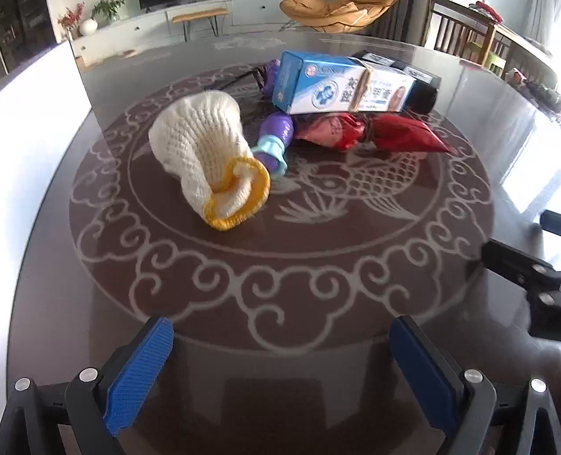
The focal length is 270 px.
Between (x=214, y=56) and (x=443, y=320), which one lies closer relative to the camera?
(x=443, y=320)

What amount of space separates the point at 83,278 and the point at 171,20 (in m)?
2.57

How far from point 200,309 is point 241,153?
7.6 cm

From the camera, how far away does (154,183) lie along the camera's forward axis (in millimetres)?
160

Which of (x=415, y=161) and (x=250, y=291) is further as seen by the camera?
(x=415, y=161)

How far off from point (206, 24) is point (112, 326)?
9.069 feet

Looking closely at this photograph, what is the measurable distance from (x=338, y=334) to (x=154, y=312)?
0.08 metres

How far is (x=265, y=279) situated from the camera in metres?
0.12

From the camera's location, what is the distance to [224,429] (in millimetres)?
83

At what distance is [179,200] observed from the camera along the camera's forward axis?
0.497ft

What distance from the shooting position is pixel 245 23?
2051 mm

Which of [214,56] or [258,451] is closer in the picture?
[258,451]

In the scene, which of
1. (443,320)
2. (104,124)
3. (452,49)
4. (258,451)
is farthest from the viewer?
(452,49)

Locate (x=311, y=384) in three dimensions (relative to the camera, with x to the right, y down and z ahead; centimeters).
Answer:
(1.3, 6.3, 9.6)

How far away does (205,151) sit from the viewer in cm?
12.8

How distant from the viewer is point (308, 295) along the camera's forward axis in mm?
120

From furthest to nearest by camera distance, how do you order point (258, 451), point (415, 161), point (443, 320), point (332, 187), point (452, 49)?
point (452, 49), point (415, 161), point (332, 187), point (443, 320), point (258, 451)

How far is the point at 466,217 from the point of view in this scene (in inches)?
6.05

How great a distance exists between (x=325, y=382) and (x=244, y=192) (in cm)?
9.1

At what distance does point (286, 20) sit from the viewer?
2092 millimetres

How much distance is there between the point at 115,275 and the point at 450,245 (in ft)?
0.62

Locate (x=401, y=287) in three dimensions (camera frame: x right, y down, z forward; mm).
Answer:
(60, 29, 123)

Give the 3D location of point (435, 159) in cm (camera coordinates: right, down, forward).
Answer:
(12.5, -5.7, 19.0)
